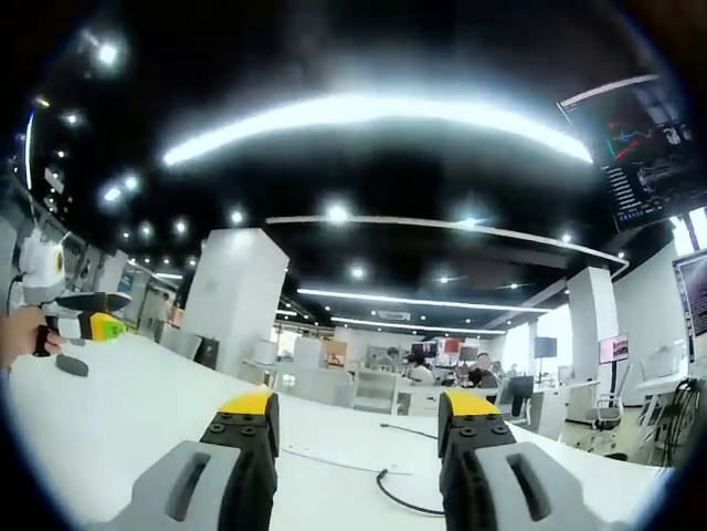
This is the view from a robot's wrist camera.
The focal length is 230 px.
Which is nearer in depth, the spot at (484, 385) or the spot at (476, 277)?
The spot at (484, 385).

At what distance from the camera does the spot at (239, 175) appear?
2.60 m.

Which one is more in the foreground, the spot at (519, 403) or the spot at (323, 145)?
The spot at (519, 403).

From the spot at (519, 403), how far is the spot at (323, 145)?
3.23 m.

